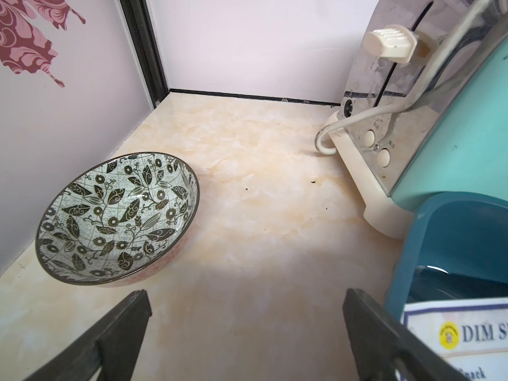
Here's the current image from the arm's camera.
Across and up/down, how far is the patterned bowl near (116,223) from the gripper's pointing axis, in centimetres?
Left by 12.2 centimetres and down by 3.5 centimetres
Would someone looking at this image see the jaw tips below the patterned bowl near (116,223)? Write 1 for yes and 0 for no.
1
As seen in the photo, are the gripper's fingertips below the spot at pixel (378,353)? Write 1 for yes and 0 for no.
0
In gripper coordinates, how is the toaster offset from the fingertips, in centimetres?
Right by 12.8 centimetres, up by 5.5 centimetres and forward by 8.1 centimetres
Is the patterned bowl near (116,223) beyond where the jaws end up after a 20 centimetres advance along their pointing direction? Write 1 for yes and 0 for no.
0
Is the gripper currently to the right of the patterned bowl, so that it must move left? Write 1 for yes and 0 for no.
1
